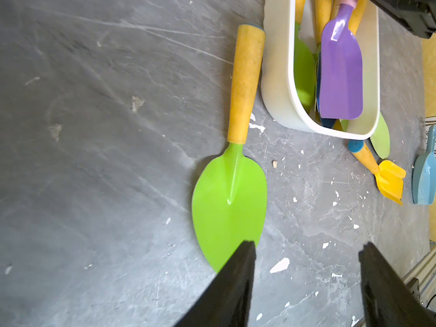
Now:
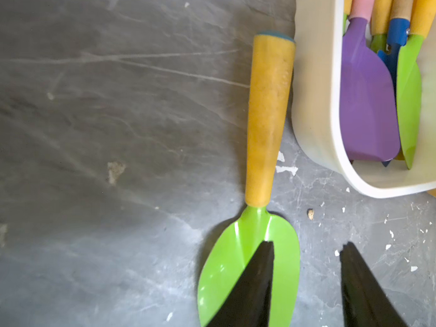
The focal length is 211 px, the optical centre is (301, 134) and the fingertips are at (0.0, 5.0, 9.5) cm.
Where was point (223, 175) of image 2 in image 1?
[211, 122]
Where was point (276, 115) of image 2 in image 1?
[252, 77]
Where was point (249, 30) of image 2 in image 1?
[231, 26]
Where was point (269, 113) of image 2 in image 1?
[248, 75]
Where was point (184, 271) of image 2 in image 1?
[181, 188]
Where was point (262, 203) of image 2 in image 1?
[240, 140]
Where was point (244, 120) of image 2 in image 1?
[227, 84]
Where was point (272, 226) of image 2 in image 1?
[246, 164]
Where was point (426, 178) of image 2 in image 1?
[355, 133]
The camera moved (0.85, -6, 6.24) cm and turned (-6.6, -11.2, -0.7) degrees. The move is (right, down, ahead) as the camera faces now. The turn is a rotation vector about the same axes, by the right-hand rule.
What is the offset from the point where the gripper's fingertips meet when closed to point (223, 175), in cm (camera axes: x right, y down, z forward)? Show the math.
Match in image 1: (211, 122)
Lens distortion: small
Corrected for the turn = (211, 122) rotated by (6.6, 11.2, 0.7) degrees = (256, 98)
Shift in y = 98 - 175 = -77 px
Pixels from centre = 98 - 134 = -36 px
Depth = (focal length * move down - pixels from centre * move ahead) / shift = (211 * (-6) - (-36) * 6.24) / (-77) = (-1266 - (-224.64)) / (-77) = -1041.36 / (-77) = 13.5 cm
Right of the camera = (x - centre x) * depth / focal length = (223 - 301) * 13.5 / 211 = -5.0 cm
Down from the camera = (y - centre y) * depth / focal length = (175 - 134) * 13.5 / 211 = 2.6 cm
From the fingertips = (right, down, depth) - fingertips = (-5.0, 2.6, 13.5) - (0.0, 5.0, 9.5) = (-5.0, -2.4, 4.0) cm
If I closed now, would that point be between the fingertips? no
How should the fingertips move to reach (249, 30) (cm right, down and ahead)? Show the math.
Match in image 1: (231, 26)
Lens distortion: small, but non-square pixels can throw off triangulation
Depth ≈ 14.7 cm
Right of the camera ≈ -3.7 cm
Down from the camera ≈ -6.8 cm
From the fingertips = (right, down, depth) - fingertips = (-3.7, -6.8, 14.7) - (0.0, 5.0, 9.5) = (-3.7, -11.8, 5.2) cm
If I closed now, would that point be between the fingertips? no
